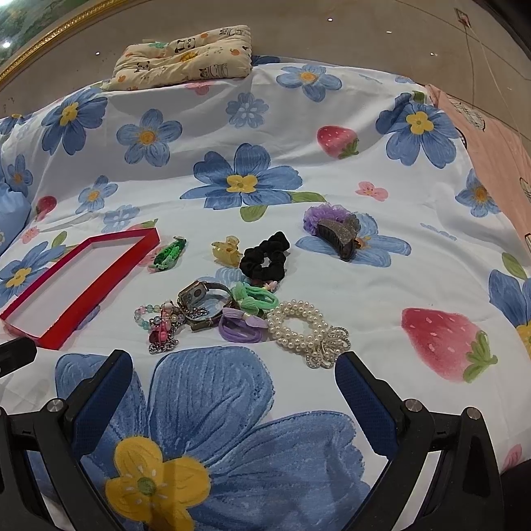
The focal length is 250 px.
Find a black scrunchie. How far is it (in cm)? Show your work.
Location: (273, 248)
Edges: (244, 251), (285, 259)
Span in the image = √((285 − 244)² + (259 − 251)²) = 42 px
Real span ≈ 5.4 cm
Distance = focal length × real span / span in the image = 250 × 5.4 / 42 = 32.1 cm
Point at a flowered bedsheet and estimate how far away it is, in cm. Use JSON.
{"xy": [223, 436], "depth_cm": 14.9}
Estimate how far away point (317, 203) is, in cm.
46.3
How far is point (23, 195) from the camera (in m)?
0.65
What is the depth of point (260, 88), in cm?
52.9
